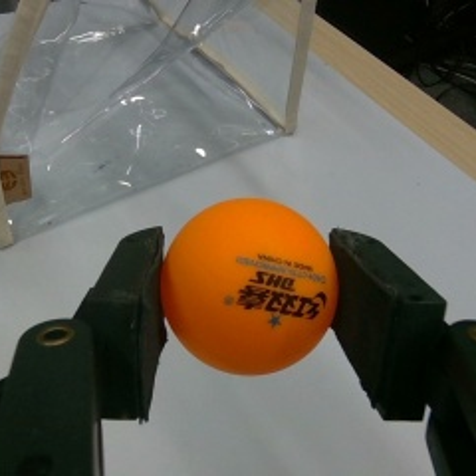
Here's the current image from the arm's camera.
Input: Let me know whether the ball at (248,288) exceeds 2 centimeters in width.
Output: Yes
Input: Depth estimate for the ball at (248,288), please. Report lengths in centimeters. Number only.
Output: 6.8
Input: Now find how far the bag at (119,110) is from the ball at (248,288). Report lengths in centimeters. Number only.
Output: 32.7
